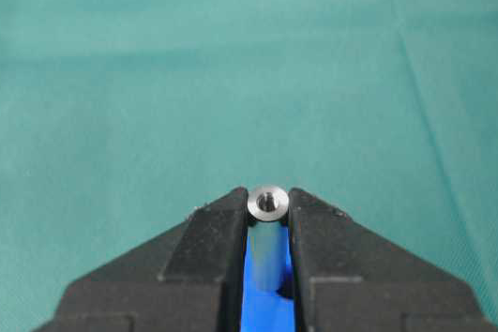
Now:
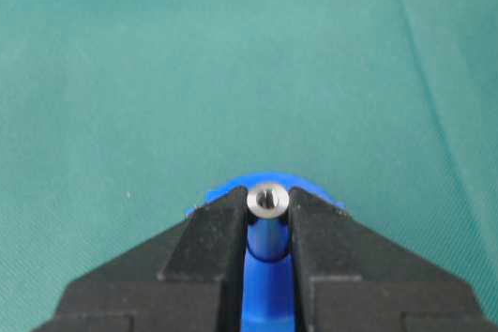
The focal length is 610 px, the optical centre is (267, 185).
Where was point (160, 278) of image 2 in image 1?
on the gripper
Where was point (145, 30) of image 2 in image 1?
[177, 86]
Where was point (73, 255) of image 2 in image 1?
hidden
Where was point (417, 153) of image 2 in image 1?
[423, 196]
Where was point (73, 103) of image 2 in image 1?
[114, 154]
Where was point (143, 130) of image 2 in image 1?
[176, 178]
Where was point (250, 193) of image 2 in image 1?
moved
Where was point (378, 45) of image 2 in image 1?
[386, 97]
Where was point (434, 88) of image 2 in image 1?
[438, 136]
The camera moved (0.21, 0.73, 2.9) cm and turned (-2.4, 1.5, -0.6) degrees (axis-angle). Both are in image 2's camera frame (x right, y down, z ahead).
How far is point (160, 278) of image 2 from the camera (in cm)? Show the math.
Match in image 1: it moves with the camera, so can't triangulate
Depth by eye ≈ 9.6 cm
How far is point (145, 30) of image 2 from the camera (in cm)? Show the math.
Match in image 1: (177, 86)
Lens distortion: small
Without the rotation = (177, 86) rotated by (2.4, -1.5, 0.6) degrees = (161, 58)
Parallax in y = 58 − 30 = 28 px
Pixels from centre = 58 − 185 = -127 px
Depth = (focal length × move down − pixels from centre × move ahead) / parallax = (610 × 0.73 − (-127) × 2.9) / 28 = (445.3 − (-368.3)) / 28 = 813.6 / 28 = 29.1 cm
